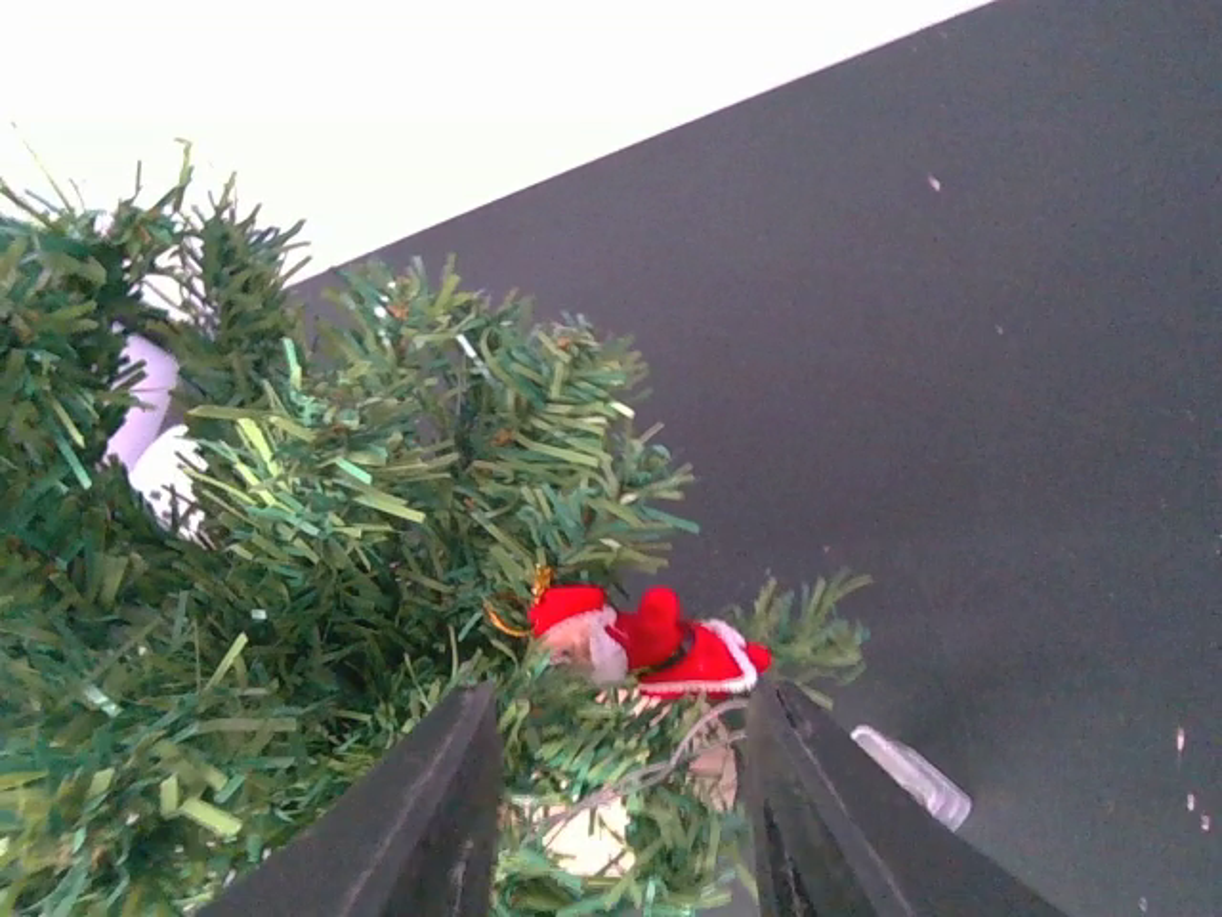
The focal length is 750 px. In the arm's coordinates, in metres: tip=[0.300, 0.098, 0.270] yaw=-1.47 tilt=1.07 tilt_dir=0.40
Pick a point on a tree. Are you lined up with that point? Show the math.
Tree: at (413, 463)
Where the gripper would land, going straight down: (939, 845)
Offset right in the image ~ -0.043 m
Offset up in the image ~ 0.050 m
Image right, in the arm's axes = (cos(yaw), sin(yaw)) = (cos(-1.47), sin(-1.47)) = (0.101, -0.995)
Image up, in the arm's axes = (-sin(yaw), cos(yaw)) = (0.995, 0.101)
Move = offset right * image right + offset up * image up = -0.043 * (0.101, -0.995) + 0.050 * (0.995, 0.101) = (0.045, 0.048) m
Goal = tip + move = (0.300, 0.098) + (0.045, 0.048) = (0.345, 0.146) m
Distance to move = sqrt(0.045**2 + 0.048**2) = 0.066 m
Lined up (within 0.02 m)? 0.066 >= 0.02, so no
